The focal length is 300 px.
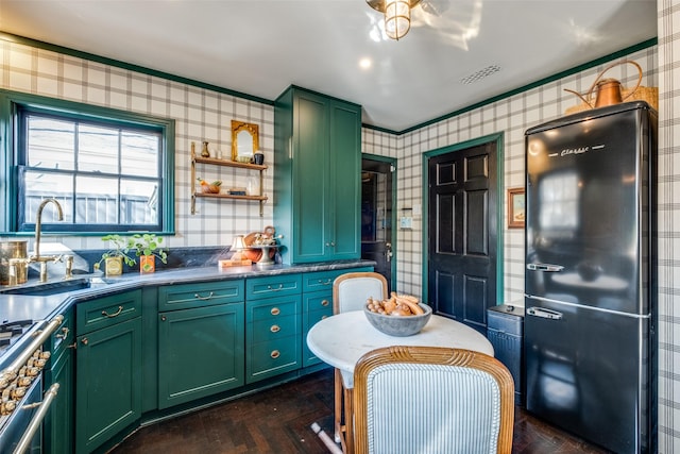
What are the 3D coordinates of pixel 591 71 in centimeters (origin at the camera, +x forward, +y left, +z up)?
(251, -207, 128)

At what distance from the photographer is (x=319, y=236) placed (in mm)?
3086

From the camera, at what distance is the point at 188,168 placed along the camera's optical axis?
2.82m

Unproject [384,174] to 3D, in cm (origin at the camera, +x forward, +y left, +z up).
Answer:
(421, -61, 72)

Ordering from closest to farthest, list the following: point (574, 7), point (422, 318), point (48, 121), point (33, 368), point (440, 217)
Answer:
point (33, 368), point (422, 318), point (574, 7), point (48, 121), point (440, 217)

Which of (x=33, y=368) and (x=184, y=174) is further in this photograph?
(x=184, y=174)

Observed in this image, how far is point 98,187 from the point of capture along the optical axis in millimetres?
2520

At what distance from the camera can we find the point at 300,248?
2.96 m

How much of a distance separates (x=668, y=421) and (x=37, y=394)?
2.94 meters

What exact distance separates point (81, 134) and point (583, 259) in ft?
12.4

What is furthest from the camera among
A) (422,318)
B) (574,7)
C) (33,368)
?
(574,7)

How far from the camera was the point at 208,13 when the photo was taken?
77.0 inches

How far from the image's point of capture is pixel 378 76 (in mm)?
2719

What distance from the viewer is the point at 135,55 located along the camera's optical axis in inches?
95.2

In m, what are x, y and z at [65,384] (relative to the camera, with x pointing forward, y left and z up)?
(1.50, 1.36, -0.78)

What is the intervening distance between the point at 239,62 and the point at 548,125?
240 centimetres

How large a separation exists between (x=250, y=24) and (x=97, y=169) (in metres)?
1.71

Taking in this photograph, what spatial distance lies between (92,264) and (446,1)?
10.1 feet

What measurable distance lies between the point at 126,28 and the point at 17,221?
158 centimetres

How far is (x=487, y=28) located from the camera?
208cm

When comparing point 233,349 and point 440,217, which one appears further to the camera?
point 440,217

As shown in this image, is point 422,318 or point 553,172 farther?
point 553,172

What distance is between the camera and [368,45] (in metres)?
2.25
